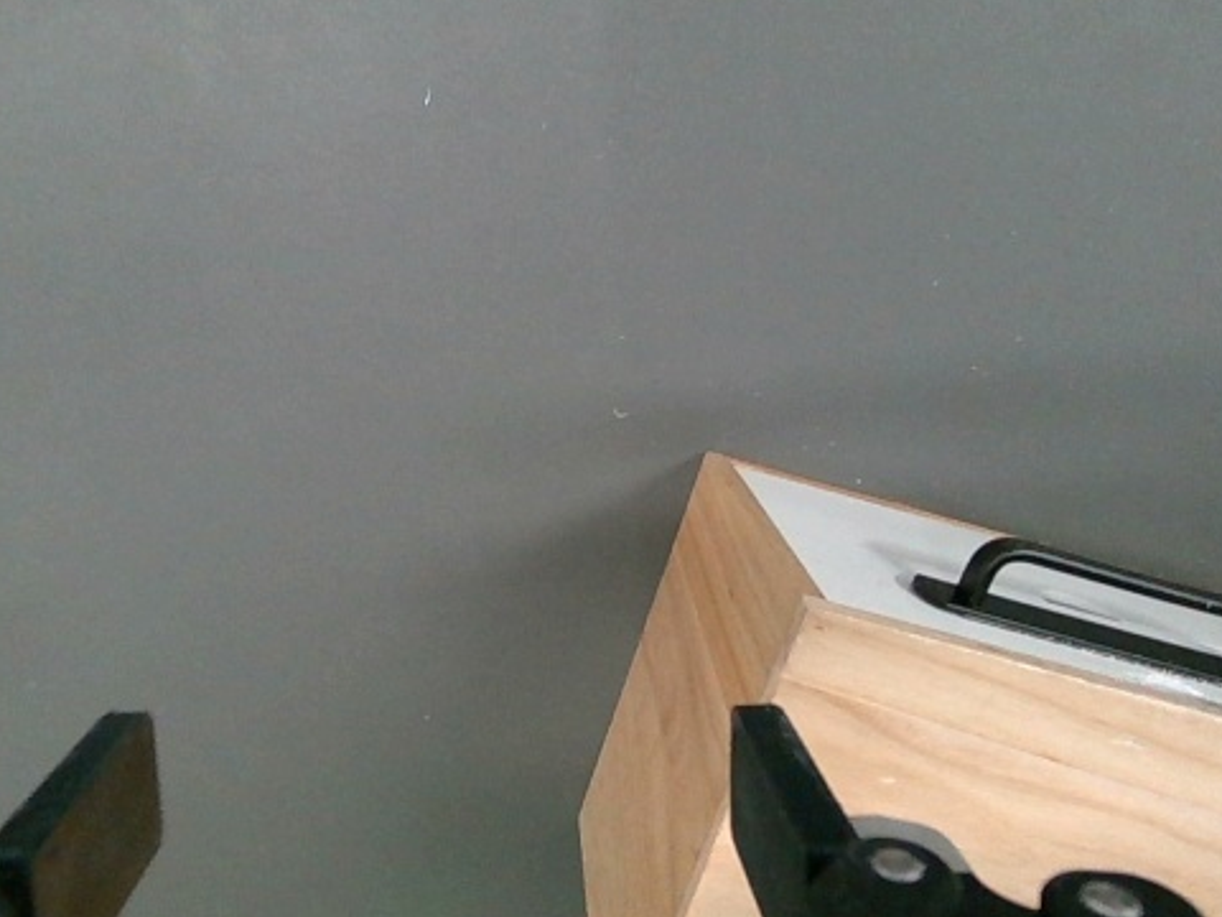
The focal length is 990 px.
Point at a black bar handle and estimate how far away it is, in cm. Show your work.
Pixel: (973, 599)
Edges: (1112, 647), (1132, 570)
Size in pixels = √((1132 - 1112)² + (647 - 570)²) = 80 px
Actual size ≈ 3.6 cm
Distance from the camera = focal length · actual size / size in pixels = 990 · 3.6 / 80 = 44.5 cm
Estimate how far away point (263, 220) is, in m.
0.546
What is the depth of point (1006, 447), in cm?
57.4
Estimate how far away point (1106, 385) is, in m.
0.564
